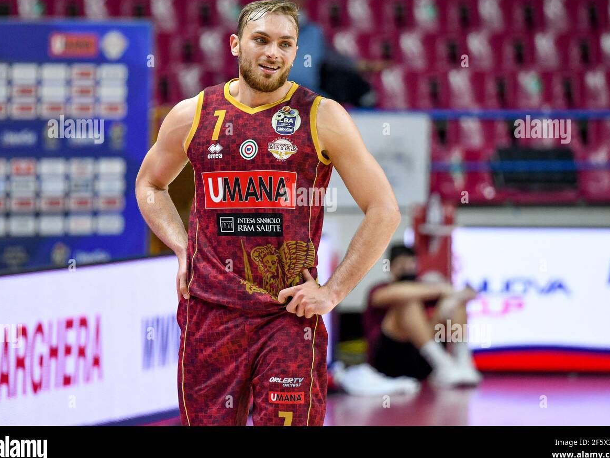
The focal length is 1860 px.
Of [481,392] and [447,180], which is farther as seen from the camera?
[447,180]

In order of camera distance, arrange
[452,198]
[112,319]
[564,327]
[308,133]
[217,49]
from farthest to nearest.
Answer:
[217,49], [452,198], [564,327], [112,319], [308,133]

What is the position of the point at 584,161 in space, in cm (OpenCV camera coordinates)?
(338, -82, 2252)

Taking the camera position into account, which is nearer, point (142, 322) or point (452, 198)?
point (142, 322)

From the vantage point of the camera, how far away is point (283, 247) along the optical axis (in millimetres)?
6008

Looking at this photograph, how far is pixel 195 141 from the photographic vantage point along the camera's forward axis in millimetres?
6093

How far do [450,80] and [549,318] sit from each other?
9.84 metres

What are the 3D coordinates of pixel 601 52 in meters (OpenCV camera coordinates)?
(3.94, -2.35, 24.67)

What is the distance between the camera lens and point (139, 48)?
43.4ft

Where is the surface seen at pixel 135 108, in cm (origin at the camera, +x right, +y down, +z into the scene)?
(-121, -85, 1322)

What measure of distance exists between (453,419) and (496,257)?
3.04 m

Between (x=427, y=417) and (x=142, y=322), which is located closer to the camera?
(x=142, y=322)

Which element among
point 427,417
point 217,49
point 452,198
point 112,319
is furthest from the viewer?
point 217,49

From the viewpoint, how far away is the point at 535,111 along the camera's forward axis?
18632mm

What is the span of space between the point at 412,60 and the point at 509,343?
34.7 feet

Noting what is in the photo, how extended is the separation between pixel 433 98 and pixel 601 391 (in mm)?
10674

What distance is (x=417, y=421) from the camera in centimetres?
1180

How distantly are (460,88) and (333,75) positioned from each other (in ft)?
30.3

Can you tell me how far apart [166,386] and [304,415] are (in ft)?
14.6

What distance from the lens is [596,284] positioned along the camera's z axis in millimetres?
14435

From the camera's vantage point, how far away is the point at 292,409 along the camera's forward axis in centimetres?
593

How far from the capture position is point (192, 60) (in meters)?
24.6

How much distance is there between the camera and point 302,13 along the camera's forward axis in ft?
50.0
